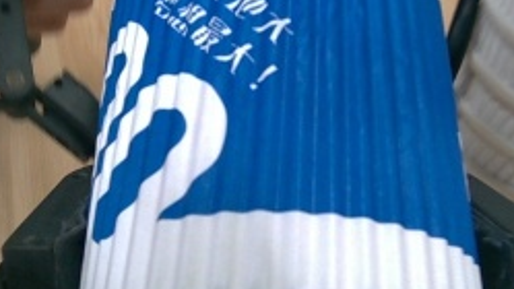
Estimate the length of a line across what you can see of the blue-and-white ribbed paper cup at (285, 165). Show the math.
True size ≈ 5.7 cm
Edge pixels: (95, 165), (463, 165)
Apparent size = 463 - 95 = 368 px
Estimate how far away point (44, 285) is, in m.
0.07
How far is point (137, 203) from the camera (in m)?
0.06
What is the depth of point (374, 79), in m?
0.06
